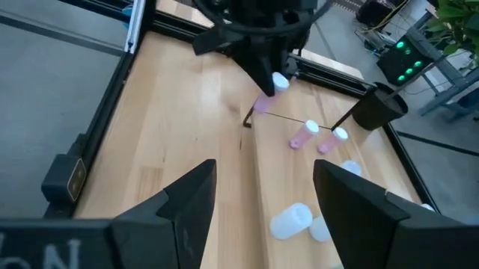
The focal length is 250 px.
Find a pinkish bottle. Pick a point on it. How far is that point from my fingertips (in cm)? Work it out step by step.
Where the fingertips would meet: at (261, 176), depth ≈ 10.9 cm
Pinkish bottle: at (308, 131), depth ≈ 42.9 cm
Forward = object depth - fingertip depth = 42.9 - 10.9 = 32.0 cm
Right of the fingertips ≈ 11.4 cm
Down from the fingertips ≈ -2.6 cm
Total distance = √(forward² + right² + down²) = √(32.0² + 11.4² + (-2.6)²) = 34.1 cm
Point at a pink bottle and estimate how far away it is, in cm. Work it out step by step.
Pixel: (338, 137)
Edge pixels: (318, 152), (344, 131)
Size in pixels = √((344 - 318)² + (152 - 131)²) = 33 px
True size ≈ 6.5 cm
Distance from the camera = focal length × true size / size in pixels = 250 × 6.5 / 33 = 49.2 cm
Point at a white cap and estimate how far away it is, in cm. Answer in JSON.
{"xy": [280, 81], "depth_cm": 32.6}
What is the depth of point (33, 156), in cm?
103.7
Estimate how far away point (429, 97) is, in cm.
364.9
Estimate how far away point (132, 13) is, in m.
0.516
